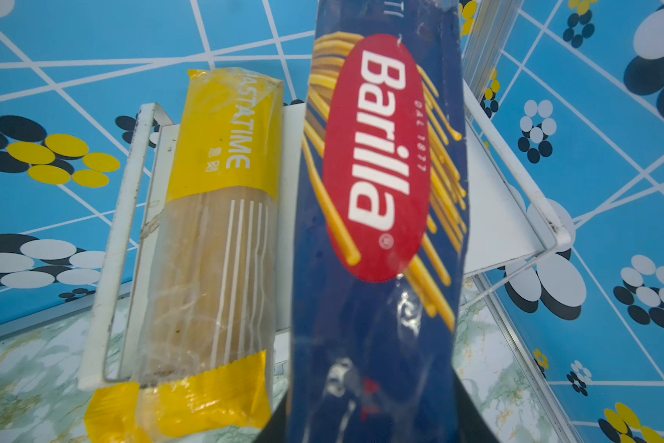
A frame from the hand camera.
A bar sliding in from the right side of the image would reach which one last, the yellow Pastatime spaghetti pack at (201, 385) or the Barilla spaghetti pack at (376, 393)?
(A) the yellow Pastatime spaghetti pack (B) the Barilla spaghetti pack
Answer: A
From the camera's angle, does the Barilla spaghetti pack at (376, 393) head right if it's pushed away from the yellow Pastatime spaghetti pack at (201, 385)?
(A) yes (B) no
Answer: A
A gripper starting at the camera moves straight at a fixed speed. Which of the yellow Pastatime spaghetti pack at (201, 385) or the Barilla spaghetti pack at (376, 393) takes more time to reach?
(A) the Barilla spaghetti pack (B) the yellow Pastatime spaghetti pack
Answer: B
